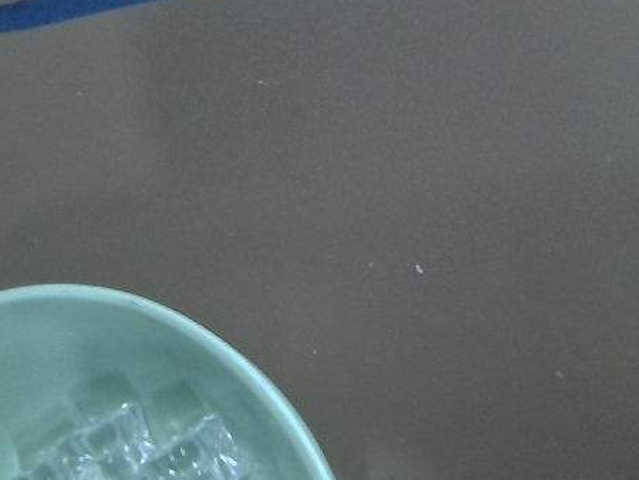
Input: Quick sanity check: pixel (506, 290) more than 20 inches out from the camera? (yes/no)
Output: no
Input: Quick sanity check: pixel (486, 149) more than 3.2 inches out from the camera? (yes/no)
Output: yes
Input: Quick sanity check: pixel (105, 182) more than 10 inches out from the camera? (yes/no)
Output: no
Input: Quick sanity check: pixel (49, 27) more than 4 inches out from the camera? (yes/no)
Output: yes
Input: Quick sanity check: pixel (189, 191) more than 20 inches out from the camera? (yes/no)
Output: no
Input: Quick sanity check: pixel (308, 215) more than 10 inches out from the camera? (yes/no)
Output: no
